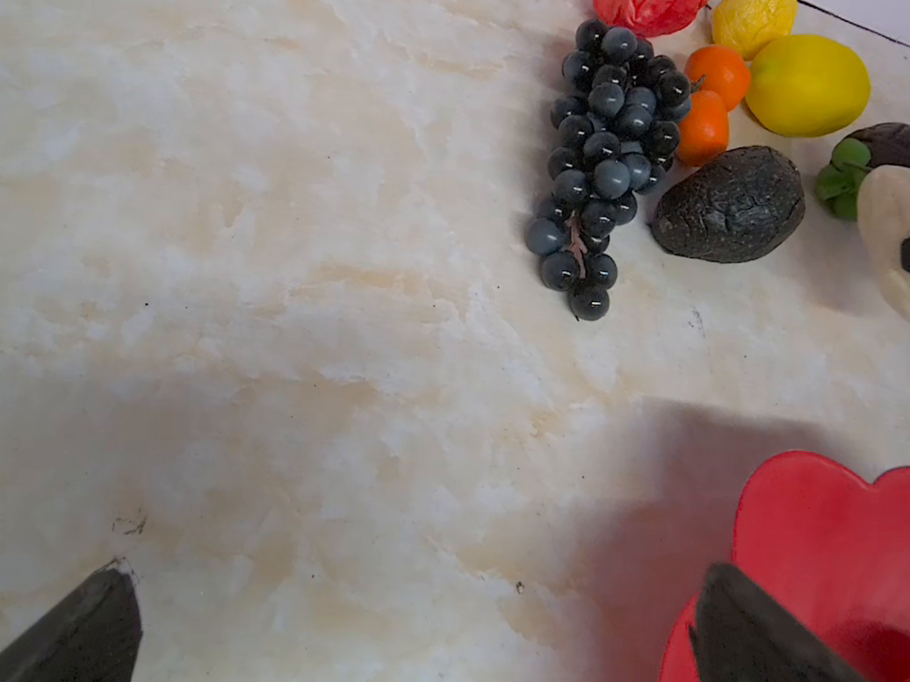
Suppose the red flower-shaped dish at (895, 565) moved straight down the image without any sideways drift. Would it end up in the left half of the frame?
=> no
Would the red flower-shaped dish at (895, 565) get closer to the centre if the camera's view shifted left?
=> no
